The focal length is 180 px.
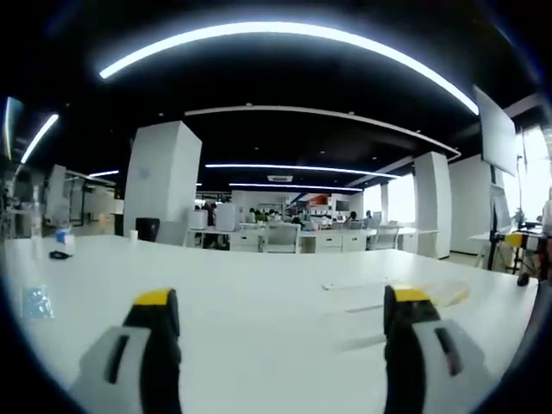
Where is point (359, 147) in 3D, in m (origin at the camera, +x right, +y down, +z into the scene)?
(1.951, -1.440, 3.951)

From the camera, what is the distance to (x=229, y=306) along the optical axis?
15.60 inches

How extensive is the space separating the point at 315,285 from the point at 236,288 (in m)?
0.263

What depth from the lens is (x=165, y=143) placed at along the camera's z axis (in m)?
2.569

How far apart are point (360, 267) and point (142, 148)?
369.0 cm

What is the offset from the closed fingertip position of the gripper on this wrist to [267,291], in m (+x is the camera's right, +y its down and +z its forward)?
(-0.032, 0.212, 0.396)

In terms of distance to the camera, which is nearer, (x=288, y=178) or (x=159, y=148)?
(x=159, y=148)

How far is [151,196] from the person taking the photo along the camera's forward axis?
2483mm

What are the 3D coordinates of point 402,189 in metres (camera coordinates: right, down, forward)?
(4.219, -0.581, 5.164)

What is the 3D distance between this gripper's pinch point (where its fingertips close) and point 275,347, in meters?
0.232

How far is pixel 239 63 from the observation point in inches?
69.95

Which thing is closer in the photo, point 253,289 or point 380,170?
point 253,289

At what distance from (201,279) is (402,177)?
6530mm

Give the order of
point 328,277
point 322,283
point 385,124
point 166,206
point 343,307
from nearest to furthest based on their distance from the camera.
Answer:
point 343,307 < point 322,283 < point 328,277 < point 166,206 < point 385,124

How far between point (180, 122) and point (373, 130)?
3.713 metres

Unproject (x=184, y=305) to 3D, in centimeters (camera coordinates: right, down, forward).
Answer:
(-23.5, 24.6, 35.6)

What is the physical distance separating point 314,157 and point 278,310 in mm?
4735

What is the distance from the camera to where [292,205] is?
17.448ft

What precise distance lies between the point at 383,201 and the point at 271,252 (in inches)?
186.74

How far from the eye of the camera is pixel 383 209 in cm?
535.3

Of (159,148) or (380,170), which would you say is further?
(380,170)

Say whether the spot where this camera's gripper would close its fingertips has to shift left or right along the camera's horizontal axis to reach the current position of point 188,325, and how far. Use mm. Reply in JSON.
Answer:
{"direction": "left", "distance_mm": 182}

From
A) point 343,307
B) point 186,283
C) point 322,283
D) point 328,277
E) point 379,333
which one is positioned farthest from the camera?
point 328,277

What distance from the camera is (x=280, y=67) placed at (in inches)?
74.51

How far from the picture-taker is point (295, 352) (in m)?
0.233

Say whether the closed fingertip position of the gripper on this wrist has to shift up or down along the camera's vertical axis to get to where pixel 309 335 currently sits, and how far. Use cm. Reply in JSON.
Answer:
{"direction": "down", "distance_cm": 20.0}

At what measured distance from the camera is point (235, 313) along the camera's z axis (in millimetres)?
365
